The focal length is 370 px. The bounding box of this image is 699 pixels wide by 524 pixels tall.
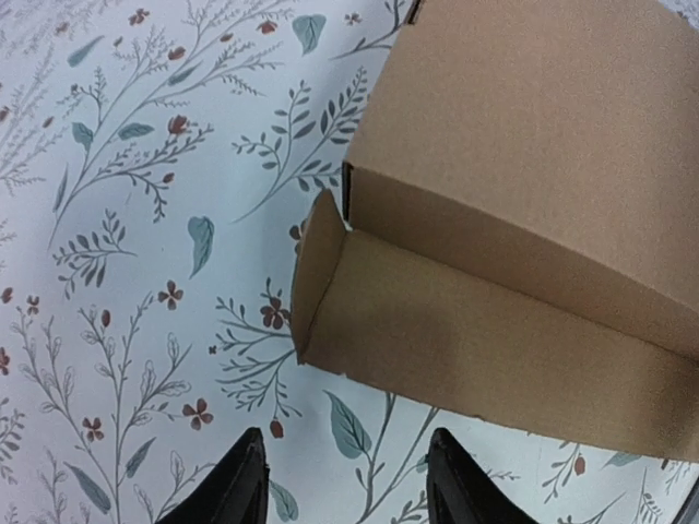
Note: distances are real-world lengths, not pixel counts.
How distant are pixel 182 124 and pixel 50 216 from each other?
0.09 meters

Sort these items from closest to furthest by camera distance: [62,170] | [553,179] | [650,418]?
[553,179]
[650,418]
[62,170]

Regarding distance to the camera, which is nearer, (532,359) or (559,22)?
(559,22)

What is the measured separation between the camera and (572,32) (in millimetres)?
115

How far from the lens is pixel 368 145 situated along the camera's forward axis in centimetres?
10.6

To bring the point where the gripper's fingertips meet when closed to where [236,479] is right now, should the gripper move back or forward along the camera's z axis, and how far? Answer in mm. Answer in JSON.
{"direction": "back", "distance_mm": 26}

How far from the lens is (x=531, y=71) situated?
111mm

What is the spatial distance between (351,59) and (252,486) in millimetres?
193

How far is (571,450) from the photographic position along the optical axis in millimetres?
141

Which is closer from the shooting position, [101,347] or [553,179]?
[553,179]

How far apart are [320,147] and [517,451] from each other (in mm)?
169

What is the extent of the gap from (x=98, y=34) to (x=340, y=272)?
23.8 cm

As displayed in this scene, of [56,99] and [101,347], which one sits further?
[56,99]

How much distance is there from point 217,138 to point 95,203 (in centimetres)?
7.5

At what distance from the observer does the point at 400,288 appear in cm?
15.3

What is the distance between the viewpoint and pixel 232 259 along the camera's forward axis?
15.9cm

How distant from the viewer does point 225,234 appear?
16.2cm

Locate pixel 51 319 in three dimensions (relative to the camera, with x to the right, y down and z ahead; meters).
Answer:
(-0.156, 0.034, 0.153)

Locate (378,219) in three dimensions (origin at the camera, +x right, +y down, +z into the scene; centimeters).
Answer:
(1.2, -1.3, 13.7)

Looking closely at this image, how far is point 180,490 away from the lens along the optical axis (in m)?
0.14

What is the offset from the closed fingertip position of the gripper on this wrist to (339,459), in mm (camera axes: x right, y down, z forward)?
(-4, 34, 50)

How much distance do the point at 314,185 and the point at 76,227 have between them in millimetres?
130

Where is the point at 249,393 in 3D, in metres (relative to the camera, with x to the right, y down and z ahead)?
(-0.041, 0.059, 0.148)

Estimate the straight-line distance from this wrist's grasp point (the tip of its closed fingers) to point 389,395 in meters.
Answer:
0.06

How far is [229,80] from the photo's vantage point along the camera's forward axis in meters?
0.18

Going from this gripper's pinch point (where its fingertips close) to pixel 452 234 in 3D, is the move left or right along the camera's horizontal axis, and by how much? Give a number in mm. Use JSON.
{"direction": "right", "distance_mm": 36}

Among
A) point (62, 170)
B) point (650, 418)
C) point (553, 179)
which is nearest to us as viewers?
point (553, 179)
